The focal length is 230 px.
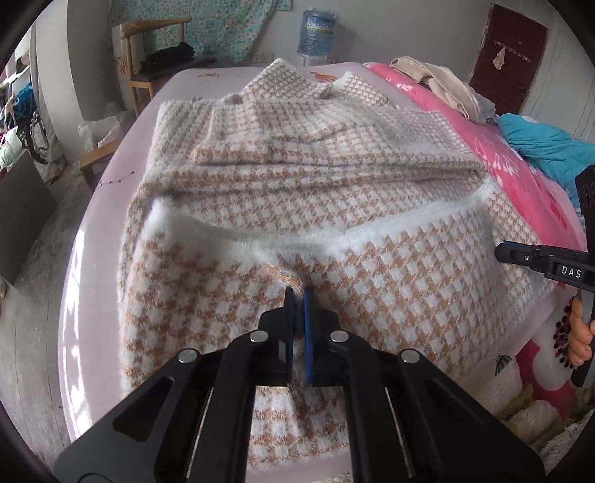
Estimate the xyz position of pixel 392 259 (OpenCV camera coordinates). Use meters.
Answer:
(0.059, 0.014, 0.136)

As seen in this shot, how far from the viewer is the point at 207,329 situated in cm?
11.0

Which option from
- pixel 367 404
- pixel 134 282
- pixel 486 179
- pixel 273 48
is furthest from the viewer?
pixel 273 48

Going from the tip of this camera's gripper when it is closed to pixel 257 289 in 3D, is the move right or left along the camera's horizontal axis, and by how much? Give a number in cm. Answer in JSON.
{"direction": "left", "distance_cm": 2.4}

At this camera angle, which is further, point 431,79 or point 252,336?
point 431,79

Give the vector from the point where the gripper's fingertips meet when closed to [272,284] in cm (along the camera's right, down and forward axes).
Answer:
(-1.5, -0.8, -0.4)

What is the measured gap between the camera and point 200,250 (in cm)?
12.9

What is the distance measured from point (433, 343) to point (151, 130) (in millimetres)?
397

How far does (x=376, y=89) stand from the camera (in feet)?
1.142

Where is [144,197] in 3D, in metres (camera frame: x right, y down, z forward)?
(-0.123, -0.032, 0.149)

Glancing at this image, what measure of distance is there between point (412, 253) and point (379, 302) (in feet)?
0.136

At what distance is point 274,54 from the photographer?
136.3 centimetres

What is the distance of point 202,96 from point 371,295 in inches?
16.65

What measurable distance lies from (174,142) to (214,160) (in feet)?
0.219

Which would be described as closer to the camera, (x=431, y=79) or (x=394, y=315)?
(x=394, y=315)

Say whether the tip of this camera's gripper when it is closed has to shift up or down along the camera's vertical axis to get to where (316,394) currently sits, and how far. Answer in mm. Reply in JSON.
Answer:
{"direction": "down", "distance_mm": 47}

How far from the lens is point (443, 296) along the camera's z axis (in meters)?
0.125

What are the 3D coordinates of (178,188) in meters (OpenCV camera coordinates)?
(-0.099, -0.040, 0.165)

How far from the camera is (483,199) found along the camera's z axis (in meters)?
0.211

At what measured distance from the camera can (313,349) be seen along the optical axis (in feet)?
0.247

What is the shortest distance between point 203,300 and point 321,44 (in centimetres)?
181.5

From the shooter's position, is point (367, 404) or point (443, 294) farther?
point (443, 294)

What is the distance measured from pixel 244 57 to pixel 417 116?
62.37 inches

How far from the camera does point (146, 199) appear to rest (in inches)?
5.91

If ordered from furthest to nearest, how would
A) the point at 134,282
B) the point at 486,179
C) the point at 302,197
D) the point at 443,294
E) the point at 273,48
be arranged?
the point at 273,48 → the point at 486,179 → the point at 302,197 → the point at 443,294 → the point at 134,282

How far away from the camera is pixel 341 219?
0.592ft

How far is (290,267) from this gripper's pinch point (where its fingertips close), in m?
0.018
